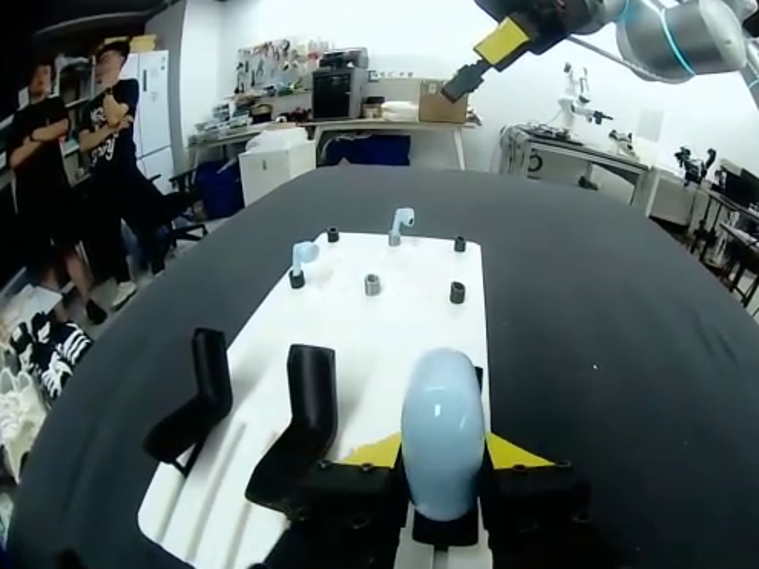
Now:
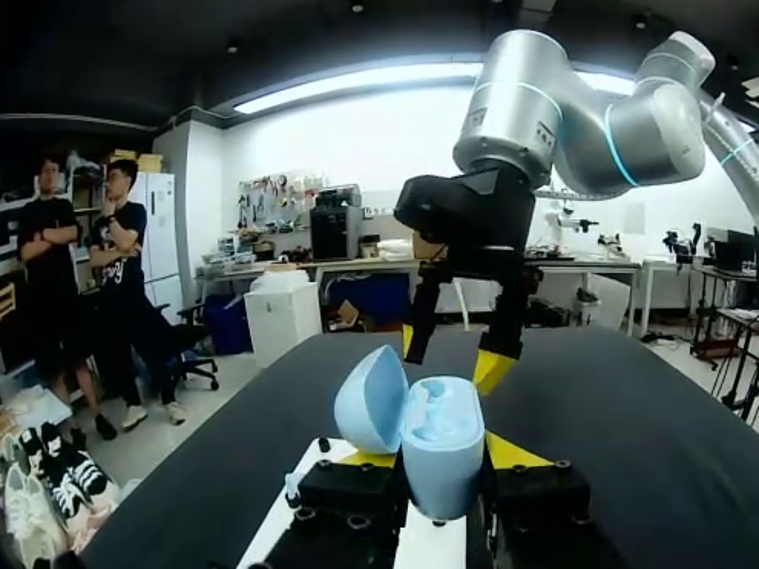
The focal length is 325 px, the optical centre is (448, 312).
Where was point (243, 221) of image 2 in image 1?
[240, 87]
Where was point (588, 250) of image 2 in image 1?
[597, 141]
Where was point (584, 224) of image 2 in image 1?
[598, 116]
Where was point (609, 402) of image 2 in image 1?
[616, 246]
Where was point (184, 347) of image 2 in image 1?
[175, 214]
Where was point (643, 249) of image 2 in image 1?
[653, 155]
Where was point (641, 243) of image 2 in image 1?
[652, 149]
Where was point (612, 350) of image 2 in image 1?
[618, 212]
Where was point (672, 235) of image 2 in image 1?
[685, 151]
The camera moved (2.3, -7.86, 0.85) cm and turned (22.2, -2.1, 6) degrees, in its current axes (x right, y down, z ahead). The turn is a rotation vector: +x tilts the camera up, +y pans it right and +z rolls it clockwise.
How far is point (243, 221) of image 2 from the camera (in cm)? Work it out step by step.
Match in image 1: (240, 87)
Lens distortion: too large to triangulate
Estimated depth ≈ 306.9 cm
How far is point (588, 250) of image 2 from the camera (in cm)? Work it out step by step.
Match in image 1: (597, 141)
Lens distortion: too large to triangulate
Estimated depth ≈ 257.3 cm
